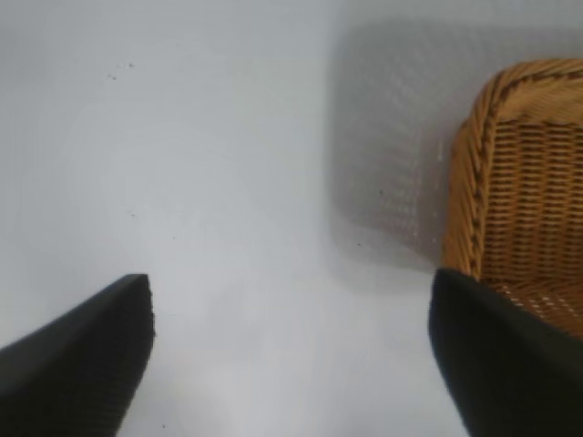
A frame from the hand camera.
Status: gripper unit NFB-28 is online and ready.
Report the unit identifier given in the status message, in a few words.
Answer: NFB-28
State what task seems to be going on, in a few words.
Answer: Unclear; perhaps moving near a basket
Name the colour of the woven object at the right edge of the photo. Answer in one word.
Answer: Brown
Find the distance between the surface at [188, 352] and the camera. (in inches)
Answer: 12 inches
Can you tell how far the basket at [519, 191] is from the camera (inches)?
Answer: 12 inches
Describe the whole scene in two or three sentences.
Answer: A brown woven basket, partly cut off by the right edge, sits on a pale, mostly bare surface with a few small dark specks. Two dark, blurry gripper fingers reach in from the lower left and lower right corners. A soft shadow falls beside the basket.
